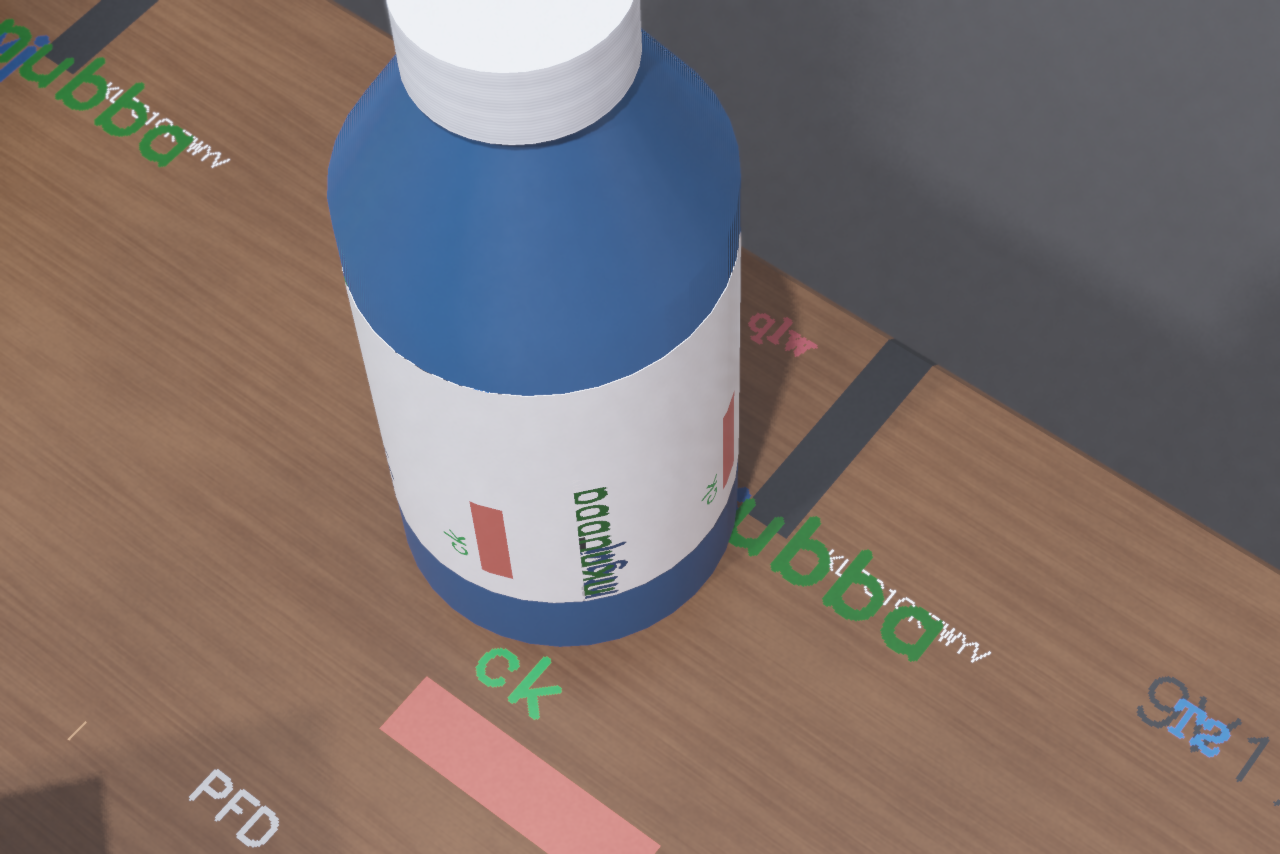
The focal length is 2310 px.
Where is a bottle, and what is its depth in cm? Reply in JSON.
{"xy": [547, 310], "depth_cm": 28.8}
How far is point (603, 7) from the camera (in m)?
0.269
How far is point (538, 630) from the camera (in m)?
0.358
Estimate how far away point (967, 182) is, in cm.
77.3
